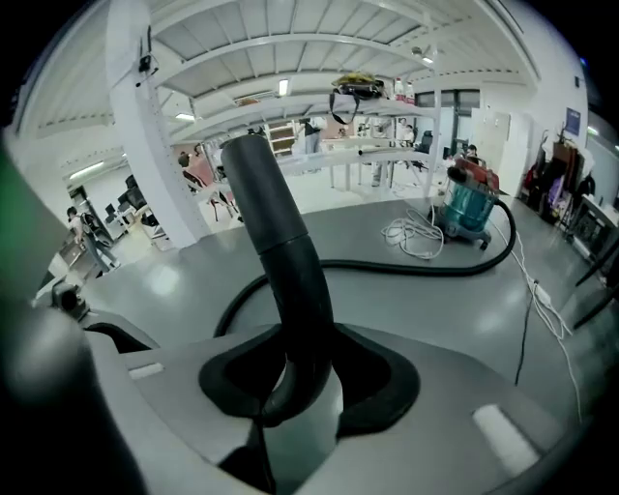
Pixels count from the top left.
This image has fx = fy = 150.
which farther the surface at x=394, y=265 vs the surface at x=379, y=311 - The surface at x=394, y=265
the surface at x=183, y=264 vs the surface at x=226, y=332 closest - The surface at x=226, y=332
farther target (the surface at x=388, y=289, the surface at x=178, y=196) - The surface at x=178, y=196
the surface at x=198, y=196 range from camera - 0.840 meters
